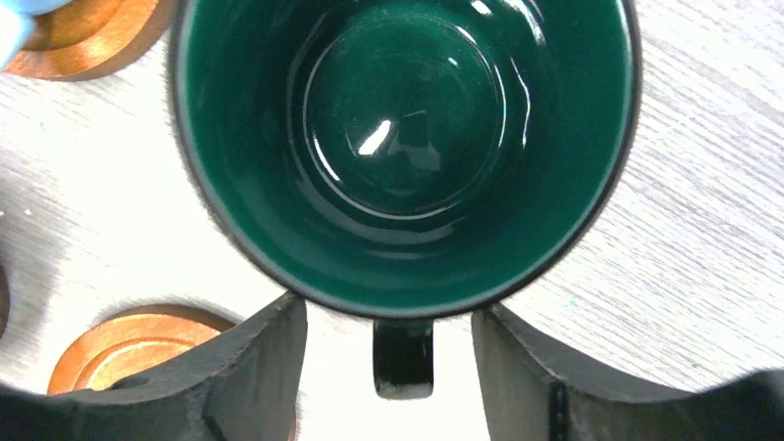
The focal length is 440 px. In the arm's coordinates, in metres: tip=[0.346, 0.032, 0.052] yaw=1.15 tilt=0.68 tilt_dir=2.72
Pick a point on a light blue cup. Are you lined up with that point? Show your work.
Light blue cup: pixel (2, 25)
Spot straight below the gripper: (388, 304)
Offset right in the image: about -0.120 m
Offset up in the image: about 0.089 m
Image right, in the arm's axes = (cos(yaw), sin(yaw)) = (cos(1.15), sin(1.15)) = (0.408, 0.913)
Image up, in the arm's axes = (-sin(yaw), cos(yaw)) = (-0.913, 0.408)
Move = offset right * image right + offset up * image up = -0.120 * (0.408, 0.913) + 0.089 * (-0.913, 0.408) = (-0.130, -0.073) m
Target = tip + move = (0.346, 0.032) + (-0.130, -0.073) = (0.216, -0.041) m
Distance to move = sqrt((-0.130)^2 + (-0.073)^2) = 0.149 m
Lined up (within 0.02 m)? 0.149 >= 0.02, so no
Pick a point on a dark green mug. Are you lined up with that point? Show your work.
Dark green mug: pixel (406, 128)
Spot straight below the gripper: (388, 304)
Offset right in the image: about 0.007 m
Offset up in the image: about 0.059 m
Image right, in the arm's axes = (cos(yaw), sin(yaw)) = (cos(1.15), sin(1.15)) = (0.408, 0.913)
Image up, in the arm's axes = (-sin(yaw), cos(yaw)) = (-0.913, 0.408)
Move = offset right * image right + offset up * image up = 0.007 * (0.408, 0.913) + 0.059 * (-0.913, 0.408) = (-0.051, 0.030) m
Target = tip + move = (0.346, 0.032) + (-0.051, 0.030) = (0.295, 0.062) m
Distance to move = sqrt((-0.051)^2 + 0.030^2) = 0.059 m
Lined up (within 0.02 m)? 0.059 >= 0.02, so no
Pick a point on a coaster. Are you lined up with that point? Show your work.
Coaster: pixel (93, 36)
Spot straight below the gripper: (388, 304)
Offset right in the image: about -0.106 m
Offset up in the image: about 0.092 m
Image right, in the arm's axes = (cos(yaw), sin(yaw)) = (cos(1.15), sin(1.15)) = (0.408, 0.913)
Image up, in the arm's axes = (-sin(yaw), cos(yaw)) = (-0.913, 0.408)
Move = offset right * image right + offset up * image up = -0.106 * (0.408, 0.913) + 0.092 * (-0.913, 0.408) = (-0.127, -0.059) m
Target = tip + move = (0.346, 0.032) + (-0.127, -0.059) = (0.219, -0.027) m
Distance to move = sqrt((-0.127)^2 + (-0.059)^2) = 0.140 m
Lined up (within 0.02 m)? 0.140 >= 0.02, so no
